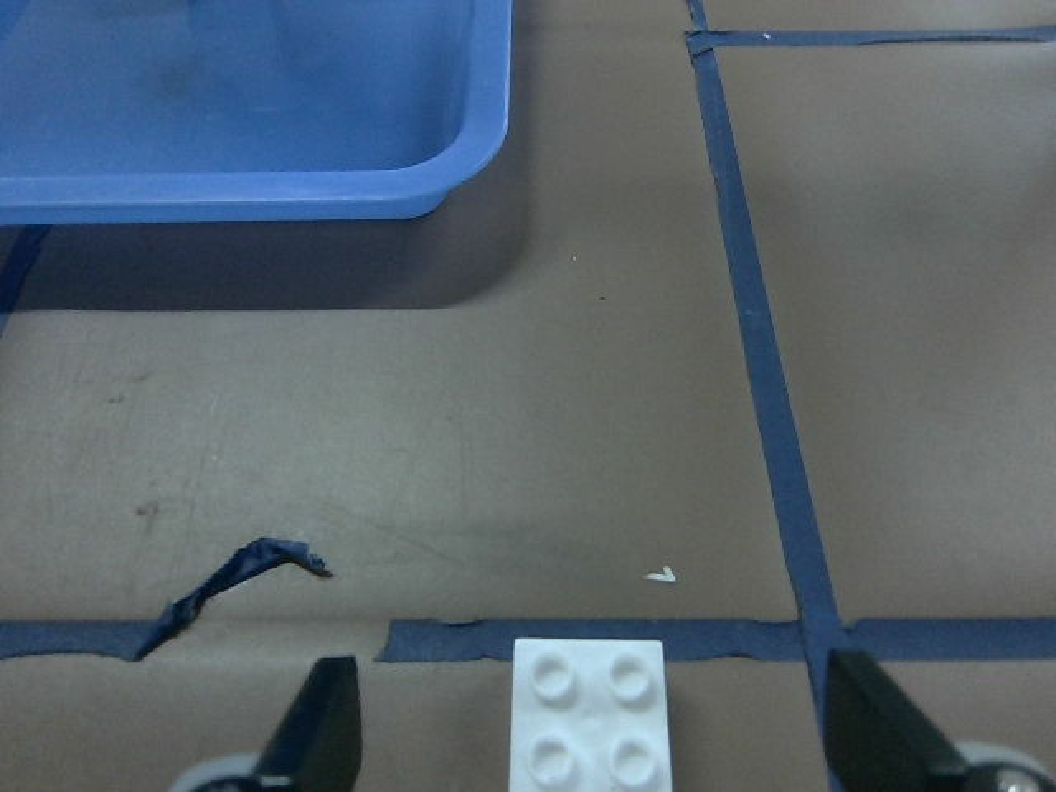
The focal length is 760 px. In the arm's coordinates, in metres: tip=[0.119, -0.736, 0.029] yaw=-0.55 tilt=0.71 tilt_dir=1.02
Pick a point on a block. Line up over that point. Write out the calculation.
Block: at (588, 730)
Going straight down, the gripper lands at: (589, 677)
Offset right in the picture ≈ -0.001 m
Offset up in the picture ≈ -0.010 m
Picture right, in the arm's axes = (cos(yaw), sin(yaw)) = (cos(-0.55), sin(-0.55)) = (0.853, -0.523)
Picture up, in the arm's axes = (-sin(yaw), cos(yaw)) = (0.523, 0.853)
Move = offset right · picture right + offset up · picture up = -0.001 · (0.853, -0.523) + (-0.010) · (0.523, 0.853) = (-0.006, -0.008) m
Goal = tip + move = (0.119, -0.736) + (-0.006, -0.008) = (0.113, -0.744) m
Length of the move = √((-0.006)² + (-0.008)²) = 0.010 m
Lined up before the move (within 0.02 m)? 0.010 < 0.02, so yes
